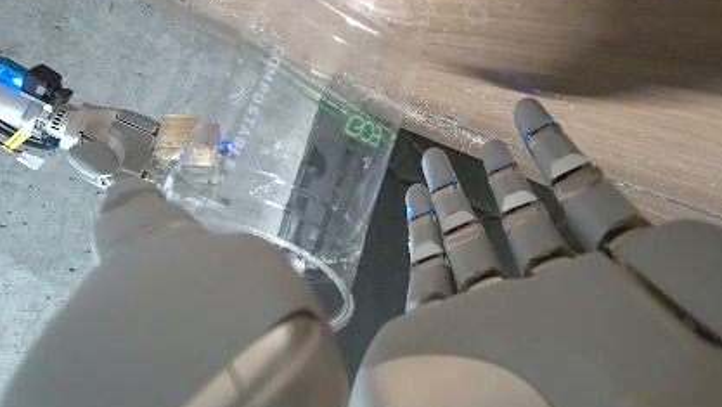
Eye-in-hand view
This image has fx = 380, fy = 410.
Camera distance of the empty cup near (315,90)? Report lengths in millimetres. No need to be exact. That's 141 millimeters.
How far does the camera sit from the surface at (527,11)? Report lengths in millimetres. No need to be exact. I'd say 113 millimeters.
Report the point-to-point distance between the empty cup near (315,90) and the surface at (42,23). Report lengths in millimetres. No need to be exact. Approximately 974 millimeters.
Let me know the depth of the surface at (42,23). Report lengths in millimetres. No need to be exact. 853 millimeters.
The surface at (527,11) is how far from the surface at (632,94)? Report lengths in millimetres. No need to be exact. approx 55 millimeters
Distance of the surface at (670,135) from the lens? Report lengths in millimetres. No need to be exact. Approximately 147 millimeters.
